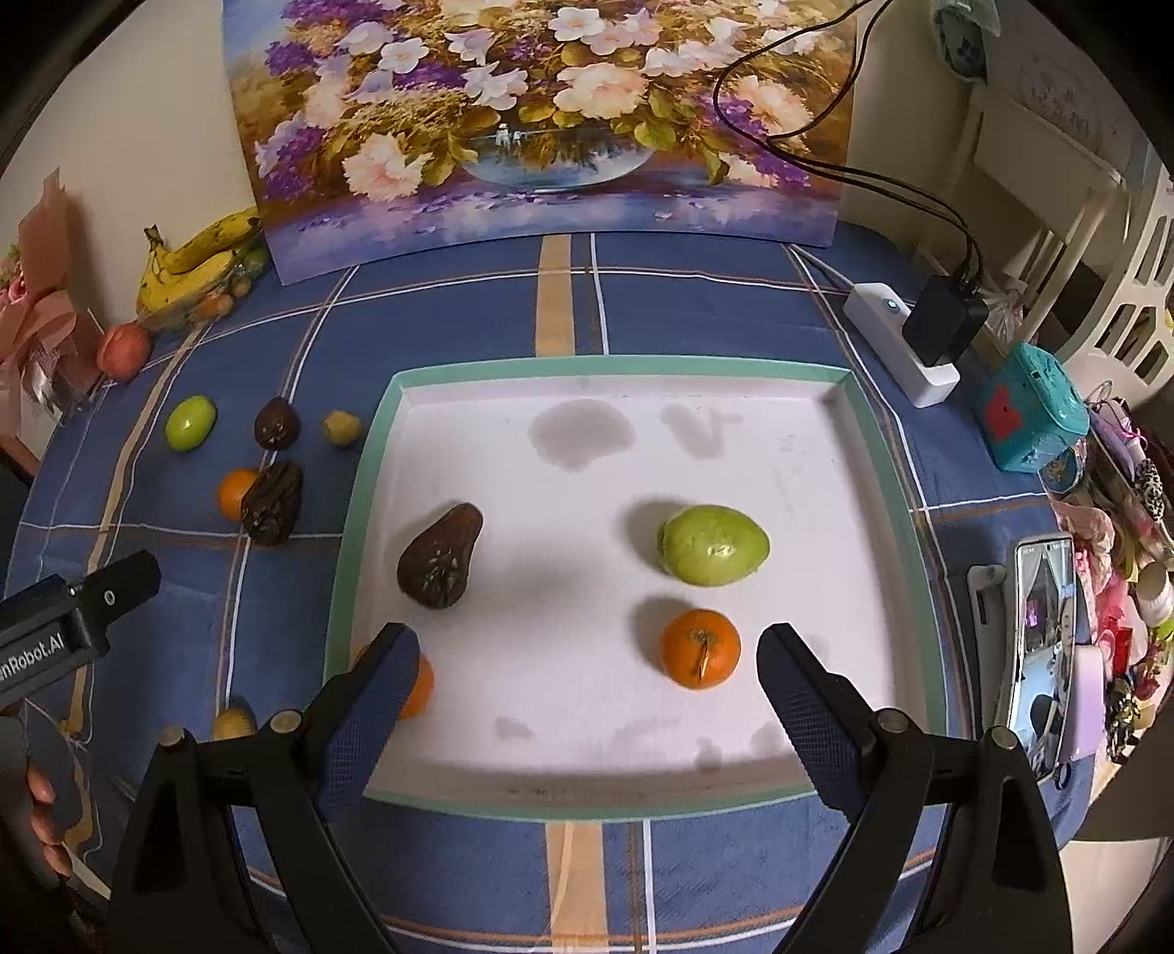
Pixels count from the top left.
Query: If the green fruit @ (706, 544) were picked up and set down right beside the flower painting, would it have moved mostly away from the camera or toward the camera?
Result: away from the camera
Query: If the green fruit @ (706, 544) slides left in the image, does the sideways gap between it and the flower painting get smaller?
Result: yes
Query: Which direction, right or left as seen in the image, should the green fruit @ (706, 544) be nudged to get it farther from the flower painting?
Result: right
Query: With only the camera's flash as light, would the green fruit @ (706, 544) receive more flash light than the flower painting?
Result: yes
